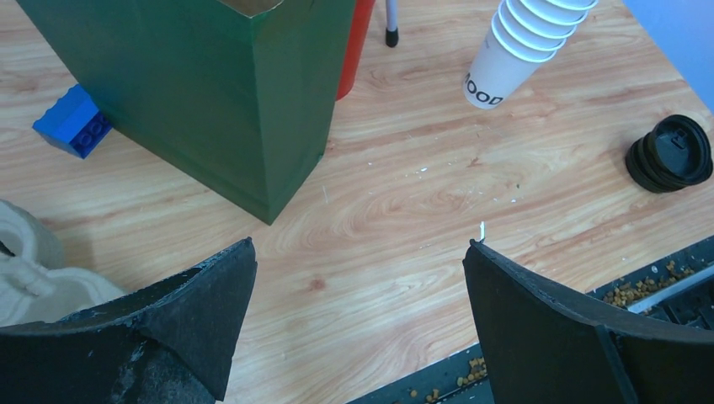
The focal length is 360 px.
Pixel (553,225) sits 472 mm from the camera.
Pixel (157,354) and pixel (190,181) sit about 356 mm from each other.
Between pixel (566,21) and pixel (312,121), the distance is 303 mm.
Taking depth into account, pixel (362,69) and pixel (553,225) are 333 mm apart.
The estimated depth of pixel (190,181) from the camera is 396 mm.
